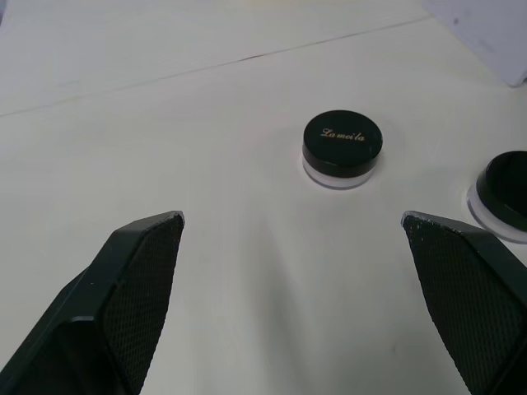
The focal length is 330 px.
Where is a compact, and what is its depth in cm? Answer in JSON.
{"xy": [342, 140], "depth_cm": 21.4}
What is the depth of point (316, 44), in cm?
32.7
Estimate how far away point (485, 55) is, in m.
0.282
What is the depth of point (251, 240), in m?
0.205
